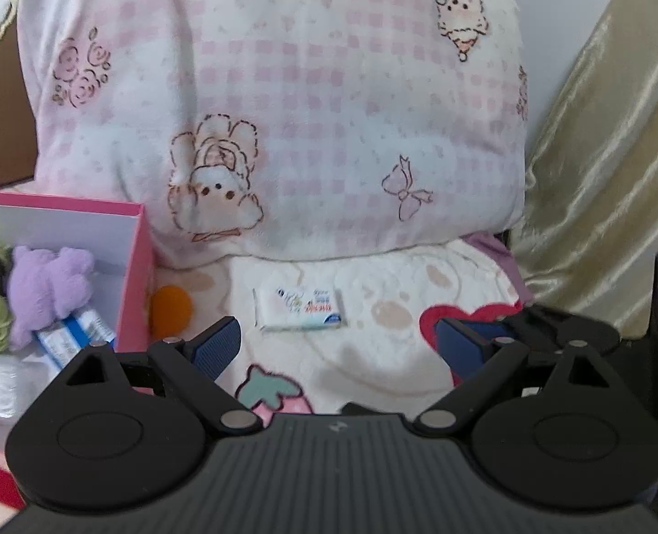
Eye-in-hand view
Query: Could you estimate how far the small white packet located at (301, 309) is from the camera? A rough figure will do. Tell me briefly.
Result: About 33 centimetres.
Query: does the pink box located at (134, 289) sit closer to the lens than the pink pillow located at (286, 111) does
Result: yes
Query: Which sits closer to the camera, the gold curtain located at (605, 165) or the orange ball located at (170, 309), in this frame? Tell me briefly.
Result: The orange ball, it seems.
